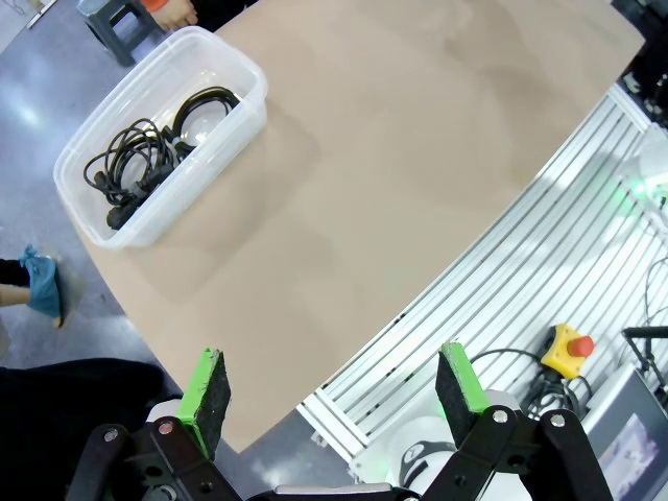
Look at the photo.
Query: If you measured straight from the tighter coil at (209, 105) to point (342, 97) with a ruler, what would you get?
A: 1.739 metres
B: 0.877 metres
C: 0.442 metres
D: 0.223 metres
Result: D
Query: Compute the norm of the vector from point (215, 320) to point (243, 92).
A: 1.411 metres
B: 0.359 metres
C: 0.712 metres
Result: B
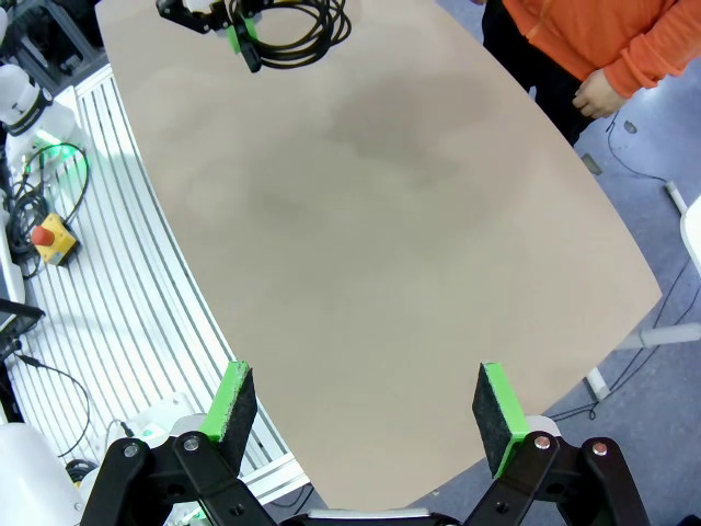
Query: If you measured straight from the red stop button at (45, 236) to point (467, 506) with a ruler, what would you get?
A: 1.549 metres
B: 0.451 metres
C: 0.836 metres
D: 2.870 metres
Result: A
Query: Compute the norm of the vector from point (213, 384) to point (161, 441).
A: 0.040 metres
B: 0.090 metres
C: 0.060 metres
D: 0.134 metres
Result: D
